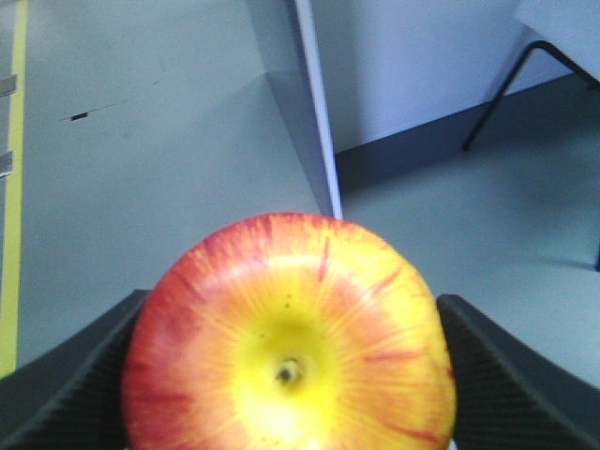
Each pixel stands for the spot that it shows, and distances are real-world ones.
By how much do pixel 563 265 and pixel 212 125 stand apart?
116.9 centimetres

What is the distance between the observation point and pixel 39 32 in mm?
2095

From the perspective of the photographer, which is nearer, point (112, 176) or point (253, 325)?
point (253, 325)

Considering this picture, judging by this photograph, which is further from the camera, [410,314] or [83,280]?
[83,280]

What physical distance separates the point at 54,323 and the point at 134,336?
143.0 cm

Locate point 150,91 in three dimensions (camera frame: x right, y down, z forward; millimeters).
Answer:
(-563, -448, 1772)

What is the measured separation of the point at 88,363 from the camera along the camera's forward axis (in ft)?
0.28

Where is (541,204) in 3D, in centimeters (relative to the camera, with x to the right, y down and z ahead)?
(69.3, -1.1, 132.7)

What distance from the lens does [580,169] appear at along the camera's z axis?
4.495 feet

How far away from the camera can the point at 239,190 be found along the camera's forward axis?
1.47 meters

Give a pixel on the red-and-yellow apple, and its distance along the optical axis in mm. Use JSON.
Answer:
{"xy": [292, 347], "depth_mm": 102}

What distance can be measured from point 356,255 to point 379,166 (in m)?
1.41

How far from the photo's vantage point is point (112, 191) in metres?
1.55

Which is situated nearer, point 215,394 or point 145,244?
point 215,394

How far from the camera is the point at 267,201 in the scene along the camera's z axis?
143.8 cm

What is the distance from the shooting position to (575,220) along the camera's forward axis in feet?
4.22

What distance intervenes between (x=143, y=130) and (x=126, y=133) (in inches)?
2.64

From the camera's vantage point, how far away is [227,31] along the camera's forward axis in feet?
6.17
